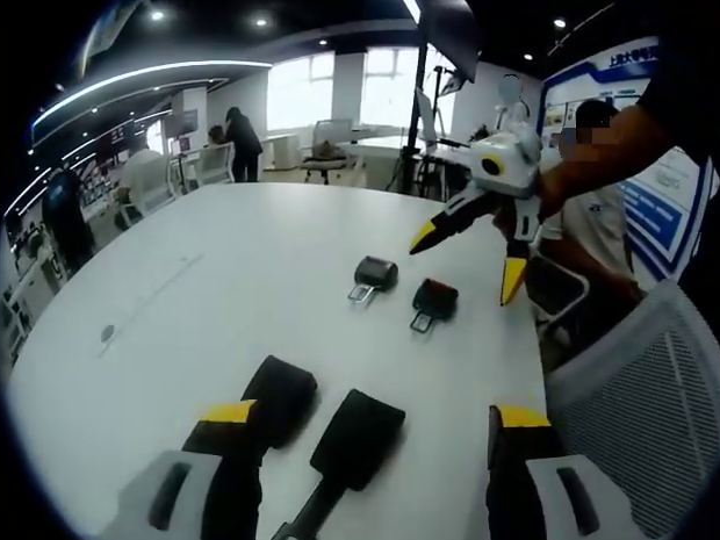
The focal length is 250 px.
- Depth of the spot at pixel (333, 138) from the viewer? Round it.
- roughly 2.97 m
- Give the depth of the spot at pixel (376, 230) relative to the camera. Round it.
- roughly 0.50 m
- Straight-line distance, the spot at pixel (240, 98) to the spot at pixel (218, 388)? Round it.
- roughly 6.31 m
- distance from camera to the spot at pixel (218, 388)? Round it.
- roughly 0.20 m
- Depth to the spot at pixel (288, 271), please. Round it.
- roughly 0.37 m
